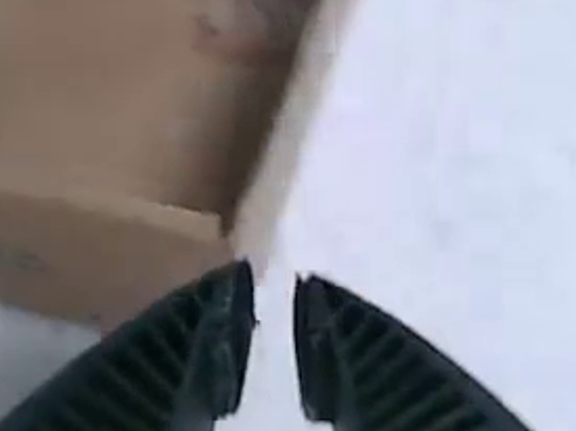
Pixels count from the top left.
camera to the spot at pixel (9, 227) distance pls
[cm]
It's roughly 18.0 centimetres from the lens.
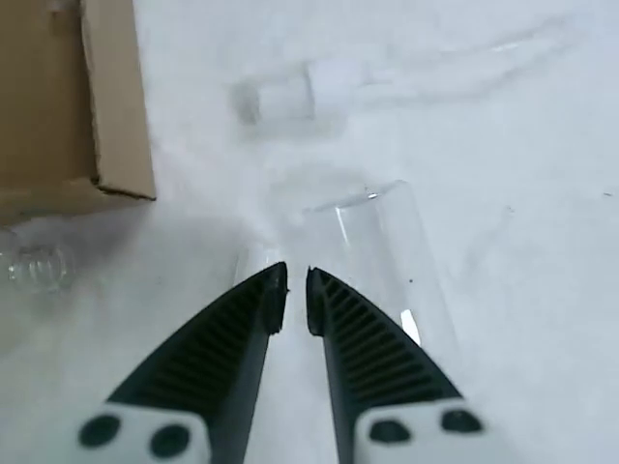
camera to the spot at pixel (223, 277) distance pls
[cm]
It's roughly 19.0 centimetres from the lens.
